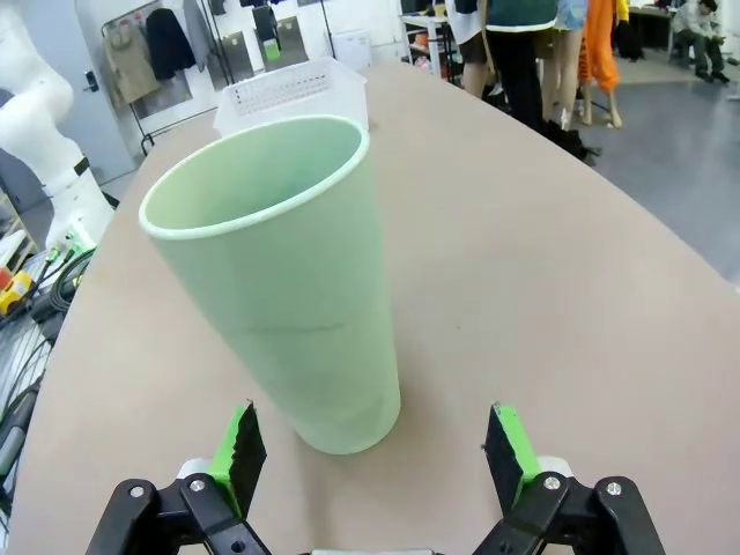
Is the cup's width under 100 millimeters?
Yep.

What's the z-distance of the basket from the camera? Answer in millimeters. Roughly is fine. Digits only.
720

Give an estimate of the distance between the basket @ (289, 87) and the cup @ (289, 278). Answer in millimeters. Roughly is fine. Digits only.
722

